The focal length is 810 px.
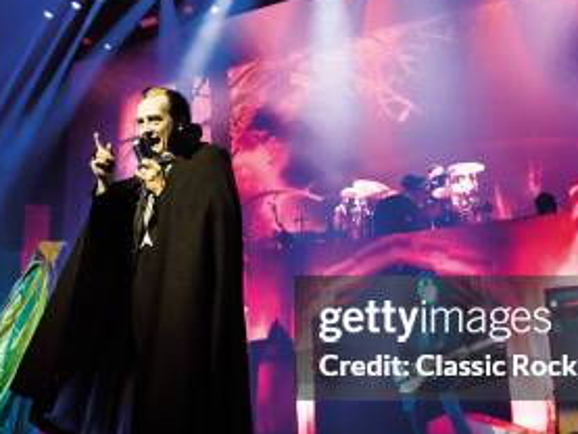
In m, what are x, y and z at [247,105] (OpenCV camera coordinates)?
(-0.59, -1.55, 11.17)

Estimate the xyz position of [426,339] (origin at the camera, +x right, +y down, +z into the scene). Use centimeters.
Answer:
(148, 133, 914)

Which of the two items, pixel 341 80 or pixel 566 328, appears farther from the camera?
pixel 341 80

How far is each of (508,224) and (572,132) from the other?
121 cm

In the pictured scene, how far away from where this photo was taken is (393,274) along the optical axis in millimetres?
9856

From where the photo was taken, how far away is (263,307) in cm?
1046

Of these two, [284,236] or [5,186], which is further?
[5,186]

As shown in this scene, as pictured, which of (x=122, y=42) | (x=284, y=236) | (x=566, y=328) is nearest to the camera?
(x=566, y=328)

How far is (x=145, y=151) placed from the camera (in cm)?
295

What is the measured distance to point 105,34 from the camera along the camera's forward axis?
1271 centimetres

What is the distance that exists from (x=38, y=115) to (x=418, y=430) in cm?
790

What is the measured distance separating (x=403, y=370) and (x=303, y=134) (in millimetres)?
3369

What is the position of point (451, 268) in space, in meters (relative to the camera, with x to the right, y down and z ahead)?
(1.83, 0.58, 9.54)

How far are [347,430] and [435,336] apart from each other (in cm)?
156

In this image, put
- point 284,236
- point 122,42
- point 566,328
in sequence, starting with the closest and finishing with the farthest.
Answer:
point 566,328, point 284,236, point 122,42

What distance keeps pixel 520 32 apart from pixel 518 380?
3973 mm

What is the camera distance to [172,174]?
288 centimetres

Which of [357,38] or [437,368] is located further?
[357,38]

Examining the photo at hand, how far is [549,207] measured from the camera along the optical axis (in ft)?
30.5

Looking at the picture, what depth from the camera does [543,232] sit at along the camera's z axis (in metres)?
9.31

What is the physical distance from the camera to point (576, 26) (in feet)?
31.2

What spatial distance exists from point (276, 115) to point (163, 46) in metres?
2.57

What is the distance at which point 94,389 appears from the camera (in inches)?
110
